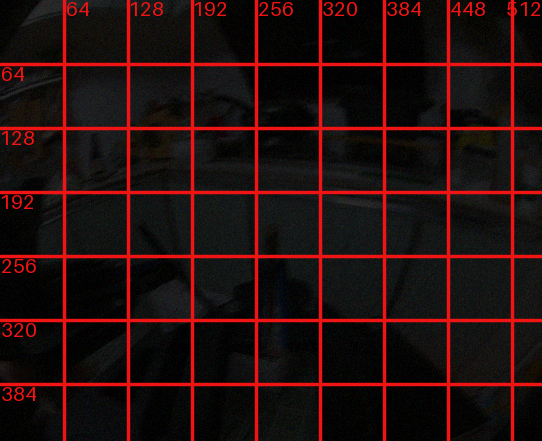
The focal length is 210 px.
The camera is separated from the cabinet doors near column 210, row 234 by 75.1 centimetres.
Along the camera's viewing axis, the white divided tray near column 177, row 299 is 29.8 centimetres out.
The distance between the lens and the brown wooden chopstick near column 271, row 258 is 10.9 centimetres.
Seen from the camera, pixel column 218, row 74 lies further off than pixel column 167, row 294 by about 82.8 centimetres.
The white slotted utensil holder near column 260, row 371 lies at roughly 23.4 centimetres from the camera.
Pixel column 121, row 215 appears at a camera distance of 65.8 centimetres.
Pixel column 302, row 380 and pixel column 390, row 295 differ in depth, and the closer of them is pixel column 302, row 380.
